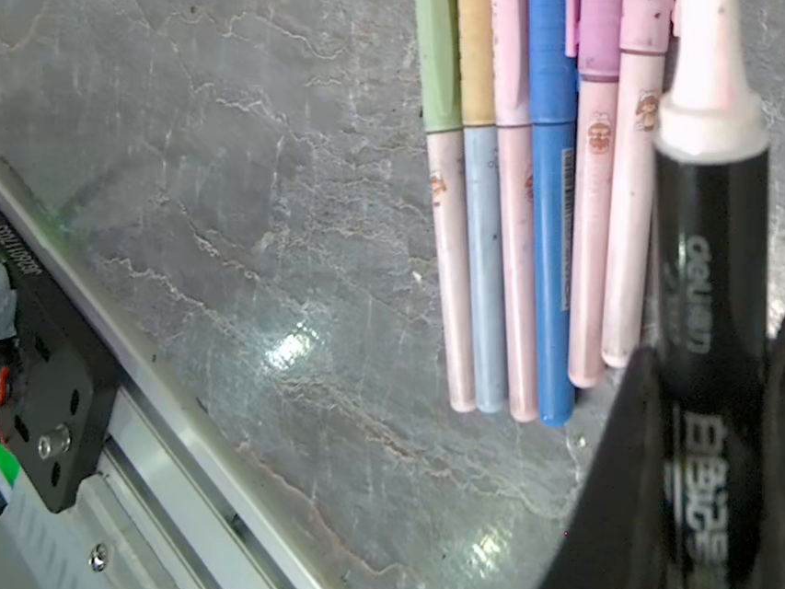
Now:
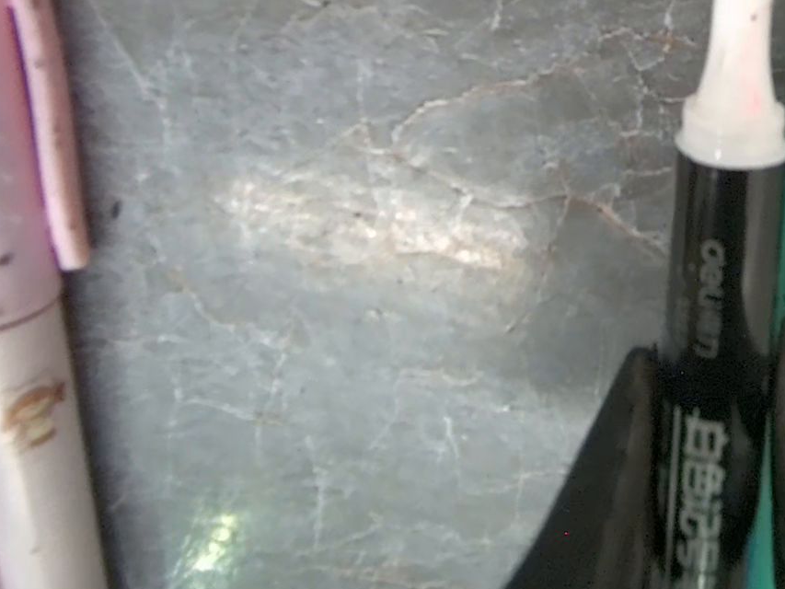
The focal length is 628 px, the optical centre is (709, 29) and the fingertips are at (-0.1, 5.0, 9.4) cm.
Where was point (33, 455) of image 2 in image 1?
[643, 135]
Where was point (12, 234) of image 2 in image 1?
[662, 2]
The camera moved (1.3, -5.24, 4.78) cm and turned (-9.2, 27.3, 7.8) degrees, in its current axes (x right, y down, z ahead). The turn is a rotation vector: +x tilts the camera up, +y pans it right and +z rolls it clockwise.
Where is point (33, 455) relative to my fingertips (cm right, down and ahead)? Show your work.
In image 1: (643, 135)
Lens distortion: small
With the camera's turn undone = (643, 135) rotated by (9.2, -27.3, -7.8) degrees = (313, 74)
Shift in y = 74 - 455 = -381 px
Pixels from centre = 74 - 29 = 45 px
Depth = (focal length · move down - pixels from centre · move ahead) / shift = (628 · (-5.24) - 45 · 4.78) / (-381) = (-3290.72 - 215.1) / (-381) = -3505.82 / (-381) = 9.2 cm
Right of the camera ≈ -9.9 cm
Down from the camera ≈ 5.9 cm
Offset = (right, down, depth) - fingertips = (-9.9, 5.9, 9.2) - (-0.1, 5.0, 9.4) = (-9.8, 0.9, -0.2) cm
Between the fingers? no
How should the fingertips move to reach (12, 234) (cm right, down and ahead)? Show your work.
In image 1: (662, 2)
Lens distortion: small
With the camera's turn undone = (662, 2) rotated by (9.2, -27.3, -7.8) degrees = (306, -85)
Shift in y = -85 - 234 = -319 px
Pixels from centre = -85 - 29 = -114 px
Depth = (focal length · move down - pixels from centre · move ahead) / shift = (628 · (-5.24) - (-114) · 4.78) / (-319) = (-3290.72 - (-544.92)) / (-319) = -2745.8 / (-319) = 8.6 cm
Right of the camera ≈ -9.6 cm
Down from the camera ≈ 2.6 cm
Offset = (right, down, depth) - fingertips = (-9.6, 2.6, 8.6) - (-0.1, 5.0, 9.4) = (-9.5, -2.4, -0.8) cm
Between the fingers? no
